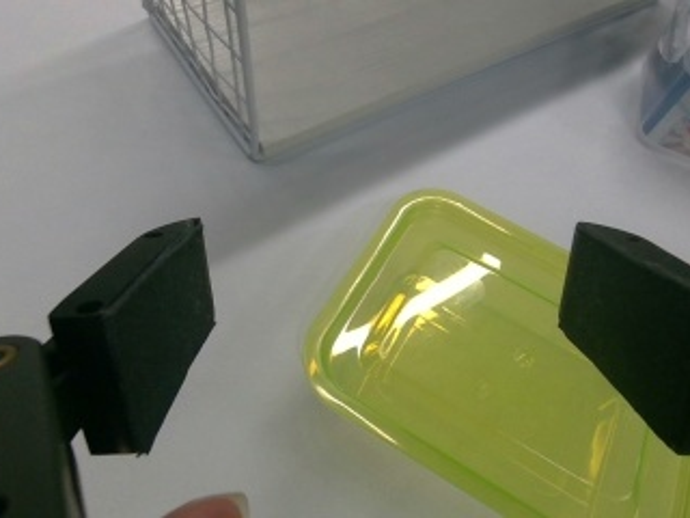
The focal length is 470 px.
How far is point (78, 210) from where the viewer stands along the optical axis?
0.817 feet

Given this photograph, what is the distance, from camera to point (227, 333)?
22.2 centimetres

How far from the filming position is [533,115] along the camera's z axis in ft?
1.048

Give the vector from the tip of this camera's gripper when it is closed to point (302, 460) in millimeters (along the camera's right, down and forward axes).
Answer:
(-25, 90, 90)

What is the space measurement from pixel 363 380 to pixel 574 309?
4.95 inches

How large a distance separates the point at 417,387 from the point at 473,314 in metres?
0.049

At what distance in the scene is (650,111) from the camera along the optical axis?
0.302 m

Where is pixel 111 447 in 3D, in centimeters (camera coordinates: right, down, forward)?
(-3.8, 3.1, 7.7)

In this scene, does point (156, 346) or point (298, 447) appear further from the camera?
point (298, 447)

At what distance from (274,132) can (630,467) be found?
9.76 inches

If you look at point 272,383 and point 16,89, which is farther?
point 16,89

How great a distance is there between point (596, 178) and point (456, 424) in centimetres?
18.9

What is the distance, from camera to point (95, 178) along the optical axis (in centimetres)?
26.0

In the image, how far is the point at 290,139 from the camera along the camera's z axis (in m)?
0.275

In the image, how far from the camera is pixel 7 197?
249mm

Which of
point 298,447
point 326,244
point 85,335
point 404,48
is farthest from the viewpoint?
point 404,48

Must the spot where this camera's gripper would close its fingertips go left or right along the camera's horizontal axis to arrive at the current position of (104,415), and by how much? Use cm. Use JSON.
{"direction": "left", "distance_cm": 4.5}

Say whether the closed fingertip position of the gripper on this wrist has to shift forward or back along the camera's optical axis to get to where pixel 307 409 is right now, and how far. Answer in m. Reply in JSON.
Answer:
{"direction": "forward", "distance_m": 0.101}

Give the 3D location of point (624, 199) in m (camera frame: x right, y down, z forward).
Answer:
(0.175, -0.037, 0.288)

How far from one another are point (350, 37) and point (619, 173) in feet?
0.663

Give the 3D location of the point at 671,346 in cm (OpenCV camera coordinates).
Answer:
(5.6, 1.5, 7.8)

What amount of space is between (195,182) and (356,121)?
0.106 meters

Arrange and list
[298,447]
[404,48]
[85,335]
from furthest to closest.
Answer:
[404,48], [298,447], [85,335]

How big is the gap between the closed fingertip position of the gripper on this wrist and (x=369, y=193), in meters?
0.168

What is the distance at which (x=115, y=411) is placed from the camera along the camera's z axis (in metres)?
0.074

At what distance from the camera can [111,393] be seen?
0.073 m
